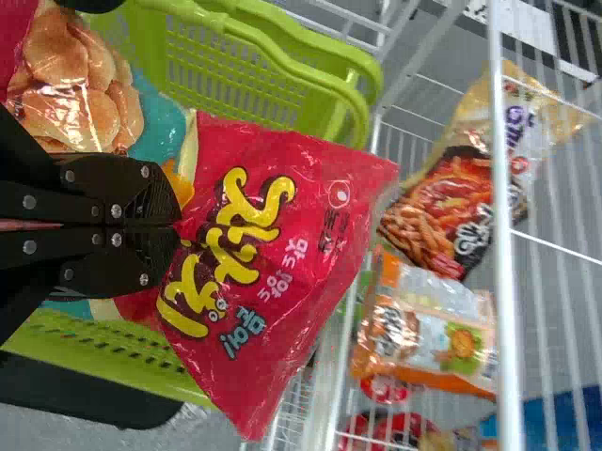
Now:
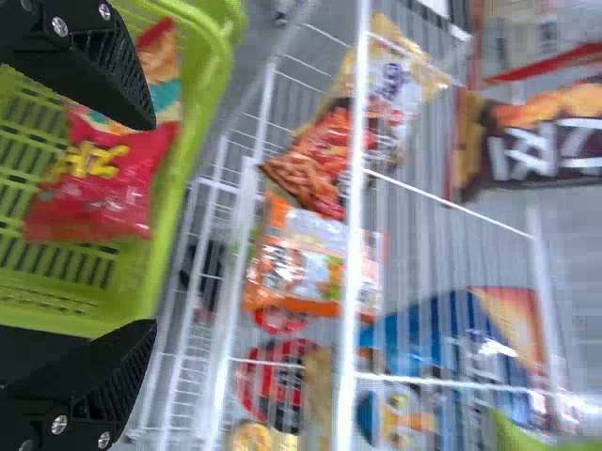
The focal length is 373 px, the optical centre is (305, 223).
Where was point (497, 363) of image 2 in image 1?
out of view
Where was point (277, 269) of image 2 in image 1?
[390, 333]
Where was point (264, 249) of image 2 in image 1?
[376, 311]
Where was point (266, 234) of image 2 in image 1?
[377, 293]
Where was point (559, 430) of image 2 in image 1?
out of view
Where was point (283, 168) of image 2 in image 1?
[392, 222]
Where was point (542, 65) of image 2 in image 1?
out of view
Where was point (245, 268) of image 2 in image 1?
[352, 329]
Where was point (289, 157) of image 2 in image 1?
[399, 210]
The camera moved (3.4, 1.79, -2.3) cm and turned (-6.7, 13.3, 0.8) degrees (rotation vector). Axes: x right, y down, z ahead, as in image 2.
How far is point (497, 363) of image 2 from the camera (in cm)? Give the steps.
In image 1: out of view, so can't triangulate
Depth: about 37.0 cm
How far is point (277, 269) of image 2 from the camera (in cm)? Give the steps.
In image 1: (390, 333)
Lens distortion: small
With the camera's turn undone = (390, 333) rotated by (6.7, -13.3, -0.8) degrees = (302, 284)
Disparity in x = 302 - 277 = 25 px
Pixels from centre = 302 - 305 = -3 px
Depth = (focal length * move right - pixels from centre * move ahead) / disparity = (373 * 3.4 - (-3) * (-2.3)) / 25 = (1268.2 - 6.9) / 25 = 1261.3 / 25 = 50.5 cm
